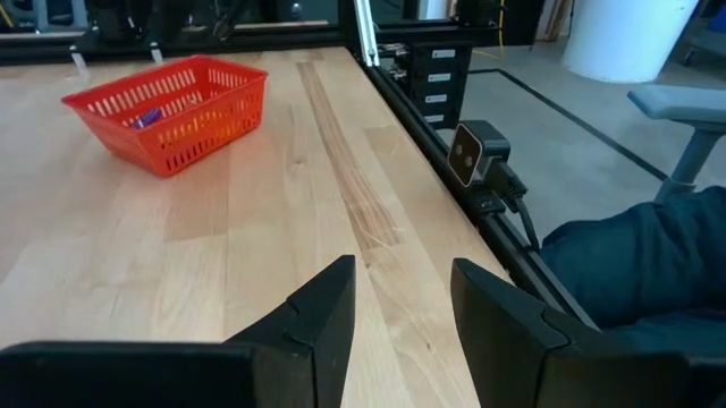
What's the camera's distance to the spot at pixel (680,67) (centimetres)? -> Approximately 260 centimetres.
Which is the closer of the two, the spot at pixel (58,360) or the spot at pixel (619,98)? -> The spot at pixel (58,360), it seems.
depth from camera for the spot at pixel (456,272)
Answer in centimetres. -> 10 centimetres from the camera.
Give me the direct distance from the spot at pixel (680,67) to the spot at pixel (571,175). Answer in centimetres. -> About 198 centimetres, straight-line.
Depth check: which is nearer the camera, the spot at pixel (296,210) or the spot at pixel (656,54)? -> Pretty sure it's the spot at pixel (296,210).
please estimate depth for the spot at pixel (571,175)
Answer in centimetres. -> Looks like 150 centimetres.
